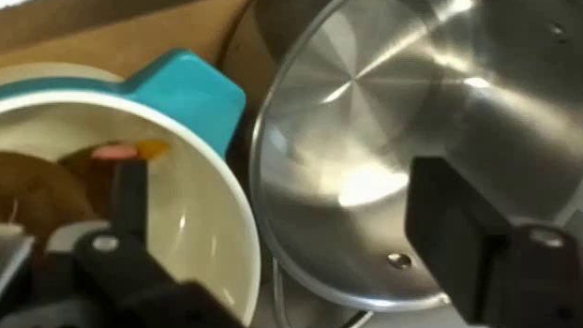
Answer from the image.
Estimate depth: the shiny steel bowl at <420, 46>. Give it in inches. Approximately 10.3 in
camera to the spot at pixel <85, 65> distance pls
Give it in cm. Approximately 24.0 cm
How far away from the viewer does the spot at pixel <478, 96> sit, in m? Approximately 0.271 m
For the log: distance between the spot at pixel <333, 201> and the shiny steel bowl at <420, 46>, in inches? Approximately 2.6 in
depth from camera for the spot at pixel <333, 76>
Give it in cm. Approximately 25.5 cm
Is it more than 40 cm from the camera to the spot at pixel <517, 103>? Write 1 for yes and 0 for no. 0
